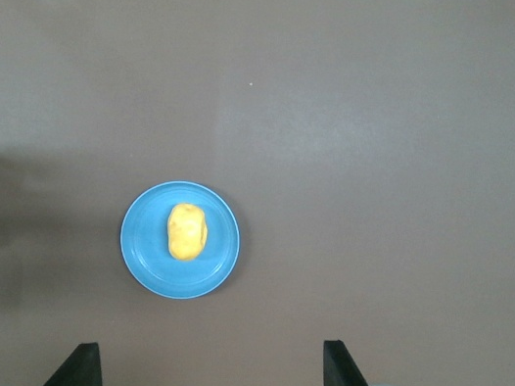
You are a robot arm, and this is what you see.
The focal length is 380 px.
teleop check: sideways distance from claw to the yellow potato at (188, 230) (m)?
left by 0.062 m
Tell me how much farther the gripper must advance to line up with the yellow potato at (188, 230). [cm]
around 43.7 cm
